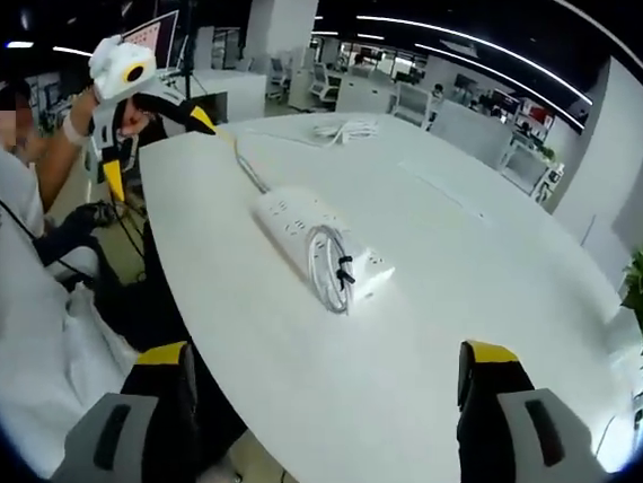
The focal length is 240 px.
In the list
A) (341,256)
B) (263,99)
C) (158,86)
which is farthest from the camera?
(263,99)

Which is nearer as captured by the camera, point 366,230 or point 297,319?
point 297,319

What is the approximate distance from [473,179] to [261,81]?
2.047 metres

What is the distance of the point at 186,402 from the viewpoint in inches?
2.60

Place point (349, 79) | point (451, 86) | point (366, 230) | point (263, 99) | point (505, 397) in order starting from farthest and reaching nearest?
point (451, 86)
point (349, 79)
point (263, 99)
point (366, 230)
point (505, 397)

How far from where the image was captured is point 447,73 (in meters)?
3.564

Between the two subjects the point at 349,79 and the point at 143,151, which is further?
the point at 349,79

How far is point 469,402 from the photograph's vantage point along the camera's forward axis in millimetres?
62

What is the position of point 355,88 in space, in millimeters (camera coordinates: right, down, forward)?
(432, -1982, 2611)

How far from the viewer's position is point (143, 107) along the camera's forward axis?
21.8 centimetres

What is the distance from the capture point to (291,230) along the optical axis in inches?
12.08

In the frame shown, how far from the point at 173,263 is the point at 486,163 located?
1395 mm

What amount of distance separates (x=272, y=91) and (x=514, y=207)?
4.056 metres

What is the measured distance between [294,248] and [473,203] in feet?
1.583

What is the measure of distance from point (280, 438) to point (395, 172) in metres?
0.566

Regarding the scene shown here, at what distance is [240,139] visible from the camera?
1.882 feet

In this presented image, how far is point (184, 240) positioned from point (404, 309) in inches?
11.94

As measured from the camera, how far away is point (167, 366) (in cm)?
7.4

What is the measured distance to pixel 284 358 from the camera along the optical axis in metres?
0.207

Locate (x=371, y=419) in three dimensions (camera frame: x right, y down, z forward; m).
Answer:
(0.045, 0.163, 0.171)

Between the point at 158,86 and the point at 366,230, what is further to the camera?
the point at 366,230

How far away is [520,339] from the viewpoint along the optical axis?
0.242 meters

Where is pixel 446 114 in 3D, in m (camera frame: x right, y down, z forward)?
(0.721, -0.747, 1.113)
